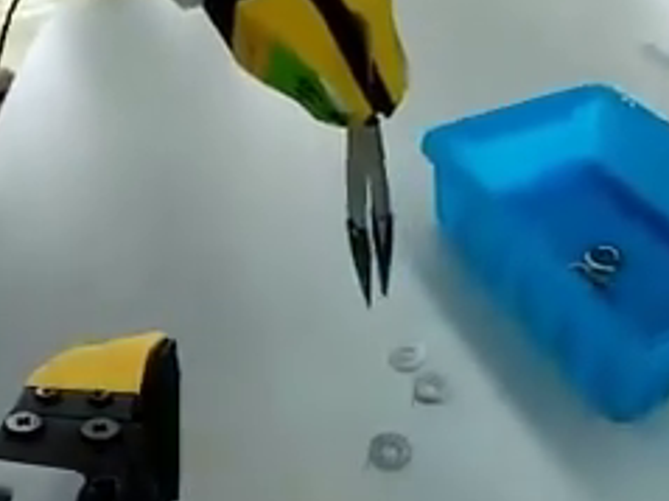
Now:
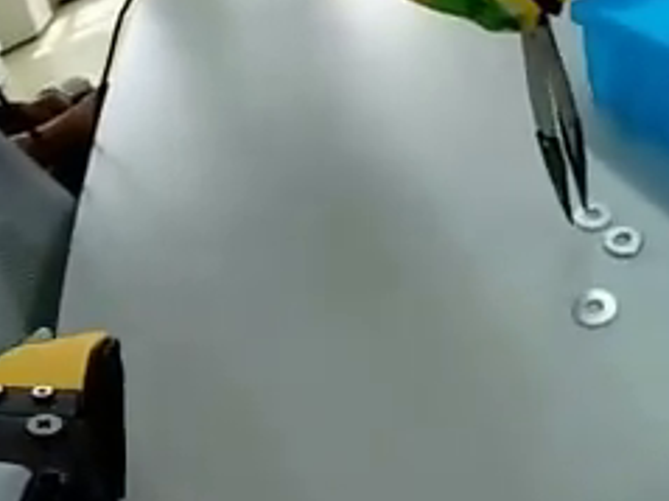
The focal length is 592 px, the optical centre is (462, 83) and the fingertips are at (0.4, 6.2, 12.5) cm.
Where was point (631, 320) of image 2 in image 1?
[424, 472]
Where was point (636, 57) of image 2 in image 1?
[476, 203]
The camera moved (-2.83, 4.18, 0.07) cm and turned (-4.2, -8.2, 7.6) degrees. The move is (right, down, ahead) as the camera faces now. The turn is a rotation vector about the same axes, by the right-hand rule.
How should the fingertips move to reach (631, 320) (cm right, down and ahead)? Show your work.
Same point in image 1: (424, 472)
Lens distortion: too large to triangulate
Depth by eye ≈ 18.7 cm
Right of the camera ≈ 5.8 cm
Down from the camera ≈ 8.2 cm
From the fingertips = (right, down, depth) − fingertips = (5.8, 8.2, 18.7) − (0.4, 6.2, 12.5) = (5.4, 2.0, 6.2) cm
Would closing now pinch that exact spot? no
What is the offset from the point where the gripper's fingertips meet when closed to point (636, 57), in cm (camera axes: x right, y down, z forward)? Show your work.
Same point in image 1: (476, 203)
Lens distortion: small
Corrected for the turn = (476, 203) rotated by (4.2, 8.2, -7.6) degrees = (574, 151)
Shift in y = 151 − 57 = 94 px
Pixels from centre = 151 − 83 = 68 px
Depth = (focal length × move down − pixels from centre × move ahead) ÷ shift = (592 × 4.18 − 68 × 0.07) ÷ 94 = (2474.56 − 4.76) ÷ 94 = 2469.8 ÷ 94 = 26.3 cm
Right of the camera ≈ 8.0 cm
Down from the camera ≈ -1.2 cm
From the fingertips = (right, down, depth) − fingertips = (8.0, -1.2, 26.3) − (0.4, 6.2, 12.5) = (7.6, -7.4, 13.8) cm
Would closing now pinch that exact spot? no
